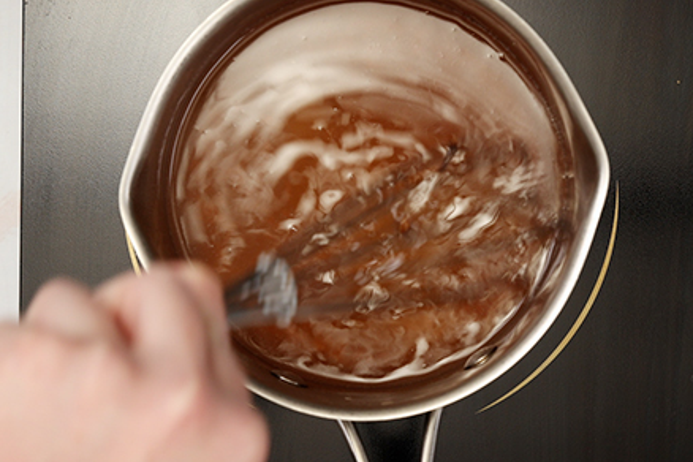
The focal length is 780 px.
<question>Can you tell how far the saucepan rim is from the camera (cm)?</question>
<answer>28.7 centimeters</answer>
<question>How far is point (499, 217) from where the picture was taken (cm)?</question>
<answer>30.5 centimeters</answer>
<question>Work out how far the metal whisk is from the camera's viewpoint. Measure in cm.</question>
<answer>30.3 centimeters</answer>
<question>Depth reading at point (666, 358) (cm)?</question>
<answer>34.1 centimeters</answer>
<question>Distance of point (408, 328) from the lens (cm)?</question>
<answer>30.6 centimeters</answer>
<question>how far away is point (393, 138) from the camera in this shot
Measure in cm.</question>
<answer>30.0 centimeters</answer>
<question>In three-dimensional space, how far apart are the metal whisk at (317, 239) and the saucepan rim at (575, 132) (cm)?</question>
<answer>10.5 centimeters</answer>
